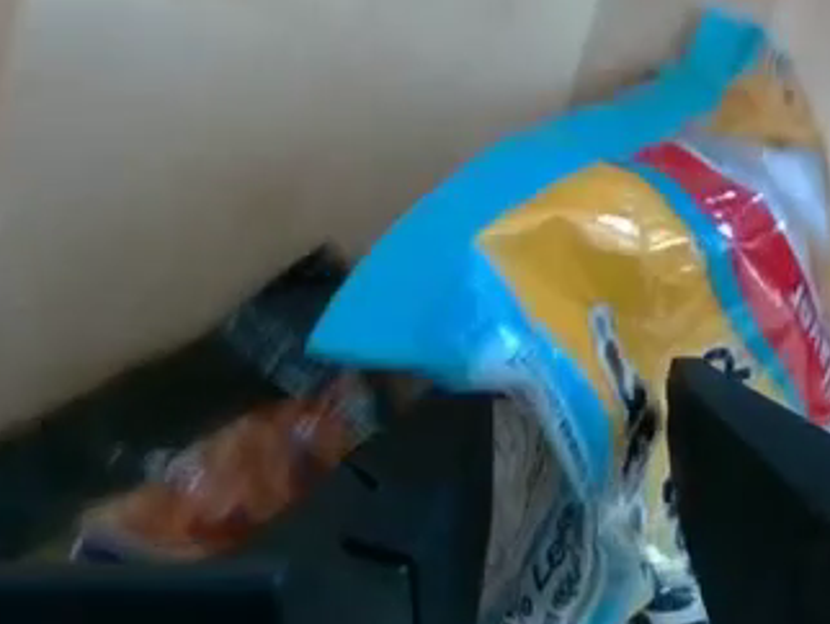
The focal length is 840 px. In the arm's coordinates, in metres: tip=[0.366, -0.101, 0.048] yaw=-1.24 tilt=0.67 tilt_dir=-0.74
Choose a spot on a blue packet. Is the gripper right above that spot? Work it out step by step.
Blue packet: at (663, 272)
Spot straight below the gripper: (579, 399)
Error right in the image ≈ 0.010 m
Error up in the image ≈ 0.017 m
Image right, in the arm's axes = (cos(yaw), sin(yaw)) = (cos(-1.24), sin(-1.24)) = (0.325, -0.946)
Image up, in the arm's axes = (-sin(yaw), cos(yaw)) = (0.946, 0.325)
Move = error right × image right + error up × image up = 0.010 × (0.325, -0.946) + 0.017 × (0.946, 0.325) = (0.019, -0.004) m
Target = tip + move = (0.366, -0.101) + (0.019, -0.004) = (0.385, -0.105) m
Length of the move = √(0.019² + (-0.004)²) = 0.019 m
Lined up (within 0.02 m)? 0.019 < 0.02, so yes
